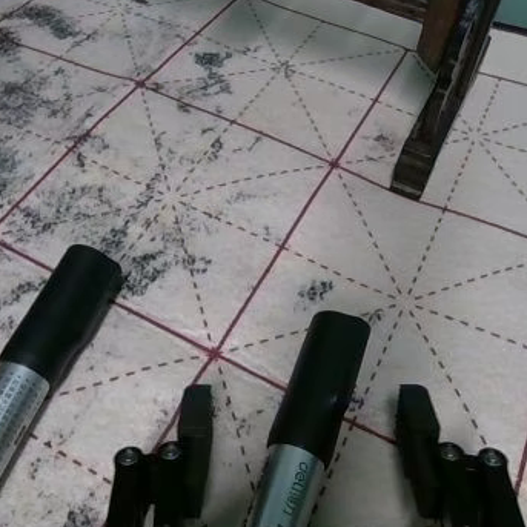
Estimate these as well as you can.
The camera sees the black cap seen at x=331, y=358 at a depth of 18.0 cm.
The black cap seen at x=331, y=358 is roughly 1.8 cm across.
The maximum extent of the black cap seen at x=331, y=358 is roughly 4.2 cm.
